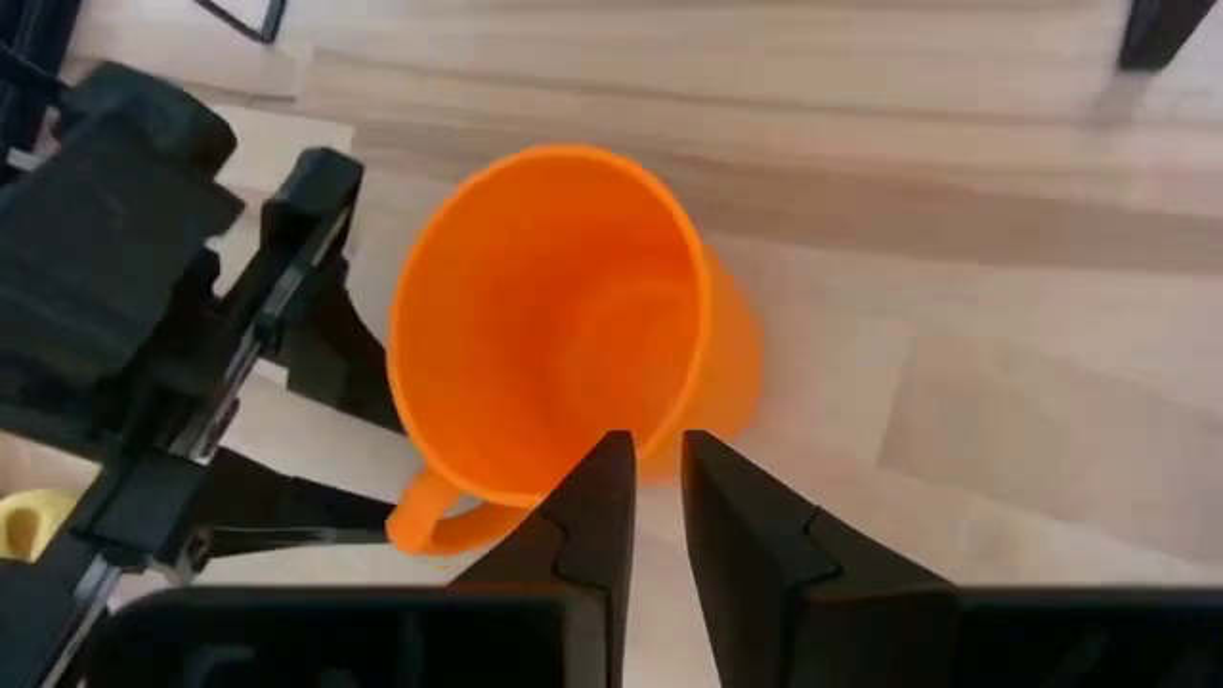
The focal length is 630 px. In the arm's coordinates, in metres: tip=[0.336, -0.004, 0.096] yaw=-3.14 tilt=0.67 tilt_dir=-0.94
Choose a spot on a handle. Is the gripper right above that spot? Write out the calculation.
Handle: pixel (427, 534)
Spot straight below the gripper: (779, 454)
Error right in the image ≈ -0.080 m
Error up in the image ≈ -0.022 m
Image right, in the arm's axes = (cos(yaw), sin(yaw)) = (cos(-3.14), sin(-3.14)) = (-1.000, -0.002)
Image up, in the arm's axes = (-sin(yaw), cos(yaw)) = (0.002, -1.000)
Move = error right × image right + error up × image up = -0.080 × (-1.000, -0.002) + (-0.022) × (0.002, -1.000) = (0.080, 0.022) m
Target = tip + move = (0.336, -0.004) + (0.080, 0.022) = (0.416, 0.018) m
Distance to move = √(0.080² + 0.022²) = 0.083 m
Lined up (within 0.02 m)? 0.083 ≥ 0.02, so no
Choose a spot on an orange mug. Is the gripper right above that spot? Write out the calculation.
Orange mug: pixel (576, 333)
Spot straight below the gripper: (779, 454)
Error right in the image ≈ -0.068 m
Error up in the image ≈ 0.044 m
Image right, in the arm's axes = (cos(yaw), sin(yaw)) = (cos(-3.14), sin(-3.14)) = (-1.000, -0.002)
Image up, in the arm's axes = (-sin(yaw), cos(yaw)) = (0.002, -1.000)
Move = error right × image right + error up × image up = -0.068 × (-1.000, -0.002) + 0.044 × (0.002, -1.000) = (0.068, -0.044) m
Target = tip + move = (0.336, -0.004) + (0.068, -0.044) = (0.404, -0.048) m
Distance to move = √(0.068² + (-0.044)²) = 0.081 m
Lined up (within 0.02 m)? 0.081 ≥ 0.02, so no
